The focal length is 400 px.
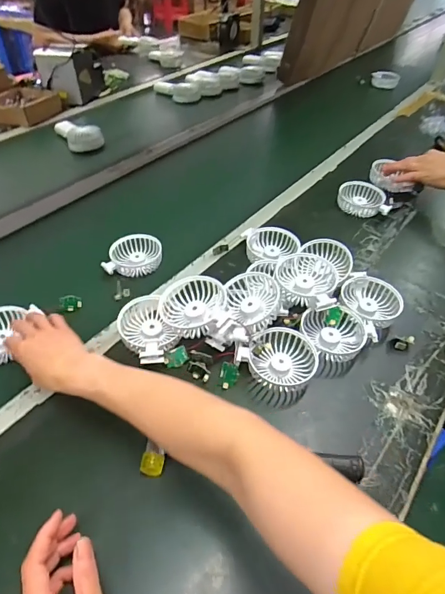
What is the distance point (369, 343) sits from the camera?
0.56m

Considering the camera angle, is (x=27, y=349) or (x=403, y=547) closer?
(x=403, y=547)

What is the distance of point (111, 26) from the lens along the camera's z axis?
163.1cm

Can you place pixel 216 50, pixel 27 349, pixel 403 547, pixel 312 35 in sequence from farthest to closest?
pixel 216 50, pixel 312 35, pixel 27 349, pixel 403 547

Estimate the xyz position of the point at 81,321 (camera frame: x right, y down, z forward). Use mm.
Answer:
(-217, 38, 608)

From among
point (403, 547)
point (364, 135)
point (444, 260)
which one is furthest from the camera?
point (364, 135)

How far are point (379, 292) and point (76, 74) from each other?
1.08m

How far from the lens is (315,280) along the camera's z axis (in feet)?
1.93

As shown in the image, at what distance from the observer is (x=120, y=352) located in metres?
0.54

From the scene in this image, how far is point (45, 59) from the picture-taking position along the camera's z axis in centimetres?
113.0

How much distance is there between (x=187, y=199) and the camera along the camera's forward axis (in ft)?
2.81

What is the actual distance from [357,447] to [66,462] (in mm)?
333

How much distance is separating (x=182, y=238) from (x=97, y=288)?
0.602ft

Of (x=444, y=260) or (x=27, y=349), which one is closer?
(x=27, y=349)

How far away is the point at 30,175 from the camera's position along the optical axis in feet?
3.53

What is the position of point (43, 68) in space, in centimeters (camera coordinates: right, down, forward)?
(-52.1, -66.4, 114.7)

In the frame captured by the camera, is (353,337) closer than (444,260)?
Yes

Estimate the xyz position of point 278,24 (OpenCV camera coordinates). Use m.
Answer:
(0.268, -1.297, 1.879)

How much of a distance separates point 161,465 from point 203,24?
1.94m

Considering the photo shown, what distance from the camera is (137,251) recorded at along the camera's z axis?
2.300ft

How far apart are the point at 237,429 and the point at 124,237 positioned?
492 millimetres

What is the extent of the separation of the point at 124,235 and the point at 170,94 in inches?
30.75

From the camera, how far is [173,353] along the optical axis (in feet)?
1.74
